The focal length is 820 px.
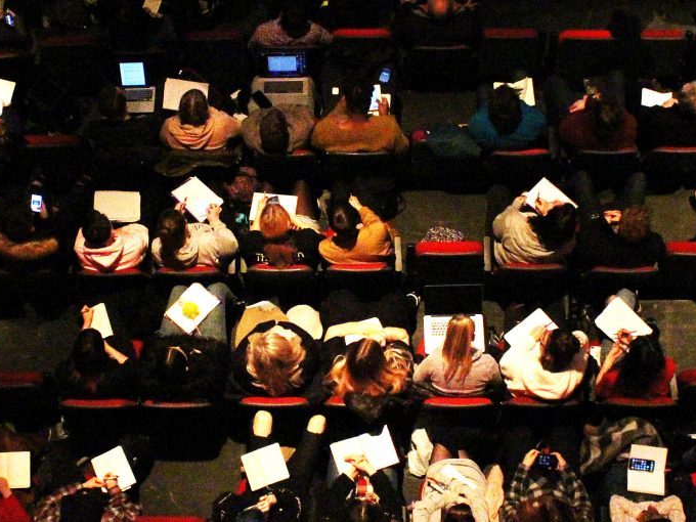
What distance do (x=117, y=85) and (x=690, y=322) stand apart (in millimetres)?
4462

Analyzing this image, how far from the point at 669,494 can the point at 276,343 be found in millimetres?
2314

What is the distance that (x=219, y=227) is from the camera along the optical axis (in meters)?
5.38

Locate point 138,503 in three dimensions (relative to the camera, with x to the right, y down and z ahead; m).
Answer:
(-1.30, 1.51, 5.07)

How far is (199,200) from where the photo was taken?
5.62 metres

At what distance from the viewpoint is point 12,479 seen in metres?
4.74

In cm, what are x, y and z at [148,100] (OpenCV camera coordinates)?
(-149, -120, 611)

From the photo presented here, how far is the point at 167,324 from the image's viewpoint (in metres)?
5.11

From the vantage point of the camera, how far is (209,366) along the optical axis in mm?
4686

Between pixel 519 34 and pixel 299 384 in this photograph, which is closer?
pixel 299 384

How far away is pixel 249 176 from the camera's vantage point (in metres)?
5.68

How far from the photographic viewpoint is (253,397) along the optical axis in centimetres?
461

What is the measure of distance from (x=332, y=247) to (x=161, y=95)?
2.01m

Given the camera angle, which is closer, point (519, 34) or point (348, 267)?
point (348, 267)

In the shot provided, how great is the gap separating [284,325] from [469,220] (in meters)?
1.79

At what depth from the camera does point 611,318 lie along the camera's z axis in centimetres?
510

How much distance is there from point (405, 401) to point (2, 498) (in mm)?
2333

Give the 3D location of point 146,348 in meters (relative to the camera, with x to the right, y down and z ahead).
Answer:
(-1.20, 0.52, 4.85)

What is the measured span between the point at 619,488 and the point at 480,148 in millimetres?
2337

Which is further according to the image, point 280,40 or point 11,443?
point 280,40

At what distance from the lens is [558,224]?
486 centimetres
